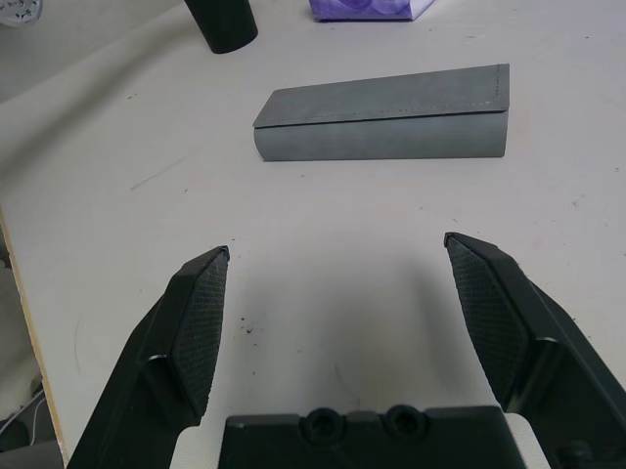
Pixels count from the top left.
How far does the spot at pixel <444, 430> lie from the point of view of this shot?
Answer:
about 0.060 m
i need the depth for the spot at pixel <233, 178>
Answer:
about 0.273 m
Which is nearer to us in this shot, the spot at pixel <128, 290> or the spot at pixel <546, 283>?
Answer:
the spot at pixel <546, 283>
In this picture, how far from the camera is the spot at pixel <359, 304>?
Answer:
about 0.178 m
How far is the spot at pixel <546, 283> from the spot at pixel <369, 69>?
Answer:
about 0.228 m
